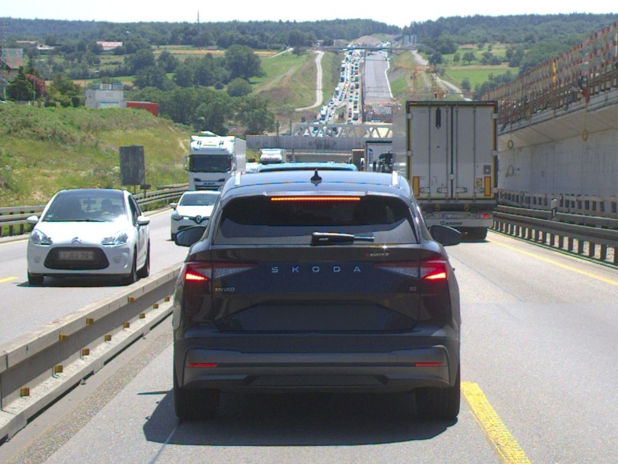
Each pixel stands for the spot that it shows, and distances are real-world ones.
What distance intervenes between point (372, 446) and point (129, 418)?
2.13 metres

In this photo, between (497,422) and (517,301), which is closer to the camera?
(497,422)

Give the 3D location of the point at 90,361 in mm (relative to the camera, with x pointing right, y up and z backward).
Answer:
(-1708, -1008, -14780)

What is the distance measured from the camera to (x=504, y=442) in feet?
36.6

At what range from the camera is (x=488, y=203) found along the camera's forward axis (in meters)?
53.3

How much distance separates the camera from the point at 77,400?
1343cm

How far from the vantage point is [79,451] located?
10.8 metres

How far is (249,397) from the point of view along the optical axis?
37.3 ft

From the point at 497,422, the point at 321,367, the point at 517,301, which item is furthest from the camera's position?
the point at 517,301

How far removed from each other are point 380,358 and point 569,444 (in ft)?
4.05

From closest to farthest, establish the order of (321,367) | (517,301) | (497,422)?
1. (321,367)
2. (497,422)
3. (517,301)

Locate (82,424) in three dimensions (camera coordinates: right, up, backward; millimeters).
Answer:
(-1447, -1220, -12067)

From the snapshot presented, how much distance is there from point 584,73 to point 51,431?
189 feet

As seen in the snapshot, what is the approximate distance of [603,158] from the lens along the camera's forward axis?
72.1 metres

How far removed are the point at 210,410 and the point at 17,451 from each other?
1.31 meters

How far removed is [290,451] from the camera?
10.7 meters

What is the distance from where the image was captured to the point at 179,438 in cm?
1121

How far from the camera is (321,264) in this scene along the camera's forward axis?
1096 centimetres

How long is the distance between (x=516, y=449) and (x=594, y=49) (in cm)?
5514

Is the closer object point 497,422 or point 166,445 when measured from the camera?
point 166,445

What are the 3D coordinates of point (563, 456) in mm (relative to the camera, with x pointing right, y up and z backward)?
(1438, -1253, -10612)

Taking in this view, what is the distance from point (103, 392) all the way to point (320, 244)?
137 inches
